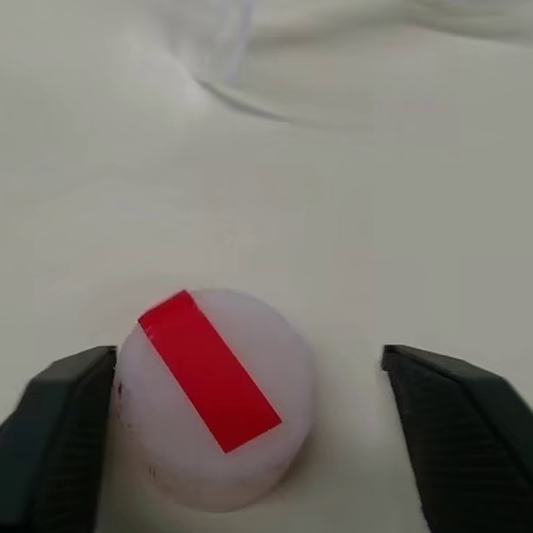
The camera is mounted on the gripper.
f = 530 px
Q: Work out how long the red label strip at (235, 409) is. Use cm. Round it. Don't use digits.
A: Three centimetres
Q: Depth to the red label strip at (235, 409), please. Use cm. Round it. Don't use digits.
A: Nine centimetres
